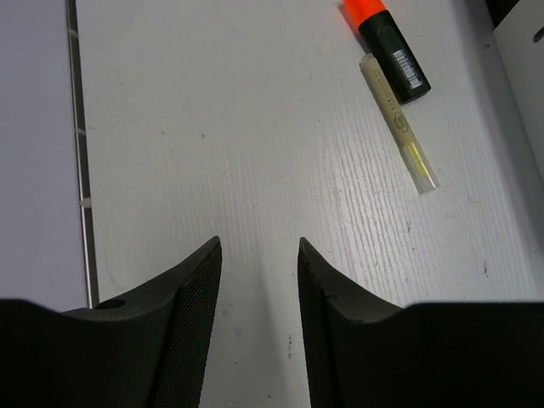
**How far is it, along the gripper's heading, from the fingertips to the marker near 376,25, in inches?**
7.7

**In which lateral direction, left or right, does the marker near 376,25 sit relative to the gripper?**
right

